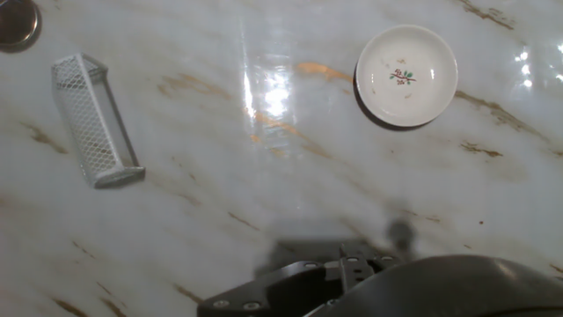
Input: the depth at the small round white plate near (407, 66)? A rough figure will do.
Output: 42 centimeters
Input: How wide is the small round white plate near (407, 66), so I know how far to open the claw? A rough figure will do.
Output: 10 centimeters
